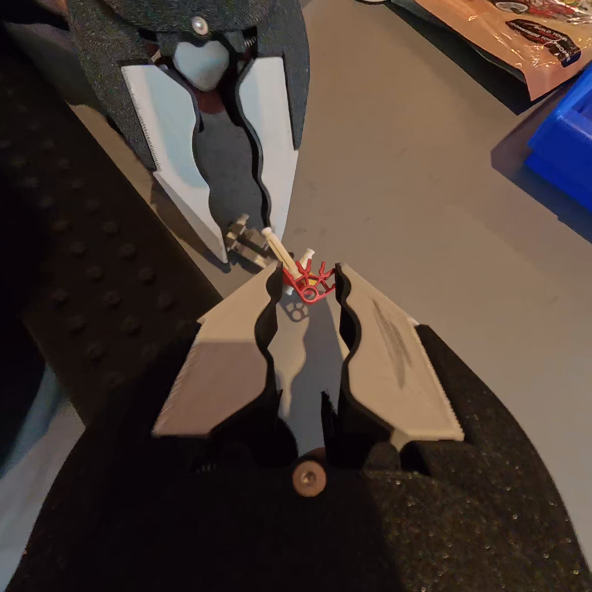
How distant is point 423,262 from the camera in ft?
0.667

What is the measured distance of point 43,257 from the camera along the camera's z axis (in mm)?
190

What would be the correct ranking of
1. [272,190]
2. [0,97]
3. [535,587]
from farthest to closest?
[0,97] → [272,190] → [535,587]

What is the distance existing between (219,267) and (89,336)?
86mm

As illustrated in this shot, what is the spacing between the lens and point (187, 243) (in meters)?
0.213

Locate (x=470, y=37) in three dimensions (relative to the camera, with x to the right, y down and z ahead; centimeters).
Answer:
(15.6, -22.9, 24.5)

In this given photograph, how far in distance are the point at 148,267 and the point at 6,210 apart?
0.106 metres

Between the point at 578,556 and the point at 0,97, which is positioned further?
the point at 0,97

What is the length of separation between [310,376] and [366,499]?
13.4 centimetres

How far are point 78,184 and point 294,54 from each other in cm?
16.8

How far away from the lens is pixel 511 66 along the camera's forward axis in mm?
228

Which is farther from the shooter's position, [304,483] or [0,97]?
[0,97]

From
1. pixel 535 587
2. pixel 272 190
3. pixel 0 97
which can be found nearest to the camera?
pixel 535 587

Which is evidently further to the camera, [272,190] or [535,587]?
[272,190]

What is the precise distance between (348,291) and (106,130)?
0.849ft

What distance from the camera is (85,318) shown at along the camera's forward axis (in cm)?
17.7

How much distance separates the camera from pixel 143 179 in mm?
231

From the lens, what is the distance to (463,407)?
0.066 metres

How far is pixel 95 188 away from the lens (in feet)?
0.673

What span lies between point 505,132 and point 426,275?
16.0 centimetres

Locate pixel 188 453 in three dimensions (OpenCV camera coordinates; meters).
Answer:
(-0.022, 0.032, 0.060)

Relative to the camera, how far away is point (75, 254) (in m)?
0.190

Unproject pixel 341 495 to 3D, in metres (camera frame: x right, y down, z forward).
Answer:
(0.008, 0.035, 0.049)
